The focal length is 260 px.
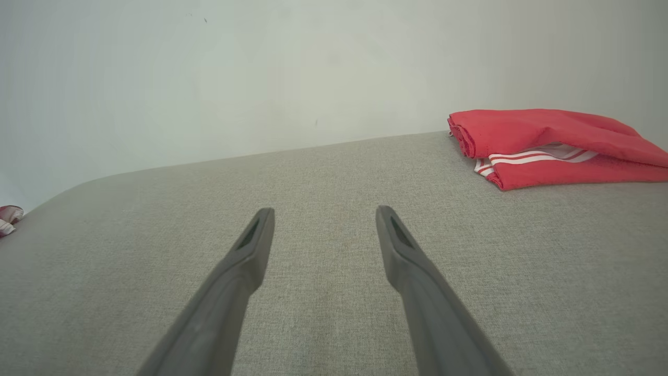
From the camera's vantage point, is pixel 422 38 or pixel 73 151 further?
pixel 73 151

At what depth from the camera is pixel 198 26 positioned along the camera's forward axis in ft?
1.717

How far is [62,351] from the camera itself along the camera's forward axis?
0.627 ft

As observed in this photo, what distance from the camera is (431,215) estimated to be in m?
0.240

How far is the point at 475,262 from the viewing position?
19.5 cm

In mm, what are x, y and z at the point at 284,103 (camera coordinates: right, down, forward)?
(-119, -242, 591)

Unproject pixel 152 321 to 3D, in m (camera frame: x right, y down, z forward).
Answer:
(-0.148, 0.092, 0.198)

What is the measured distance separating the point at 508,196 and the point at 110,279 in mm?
398

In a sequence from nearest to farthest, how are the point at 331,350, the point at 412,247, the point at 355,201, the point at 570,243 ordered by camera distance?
the point at 412,247 < the point at 331,350 < the point at 570,243 < the point at 355,201

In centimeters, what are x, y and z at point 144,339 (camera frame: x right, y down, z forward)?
(-14.7, 10.1, 18.9)

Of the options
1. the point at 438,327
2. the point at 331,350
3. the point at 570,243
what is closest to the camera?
the point at 438,327

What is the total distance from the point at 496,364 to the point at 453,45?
60.5cm

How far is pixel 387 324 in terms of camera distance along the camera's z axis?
0.557ft

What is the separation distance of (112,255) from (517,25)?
74.1 centimetres

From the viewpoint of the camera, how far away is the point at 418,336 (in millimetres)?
68

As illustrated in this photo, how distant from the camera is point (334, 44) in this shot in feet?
1.700

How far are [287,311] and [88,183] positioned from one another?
1.951 ft

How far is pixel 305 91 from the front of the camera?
22.50 inches

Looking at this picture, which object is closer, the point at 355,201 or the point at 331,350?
the point at 331,350

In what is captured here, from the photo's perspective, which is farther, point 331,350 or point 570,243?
point 570,243

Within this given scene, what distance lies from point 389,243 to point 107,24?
0.810m

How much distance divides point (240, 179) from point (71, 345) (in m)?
0.248

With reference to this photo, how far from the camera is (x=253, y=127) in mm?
627
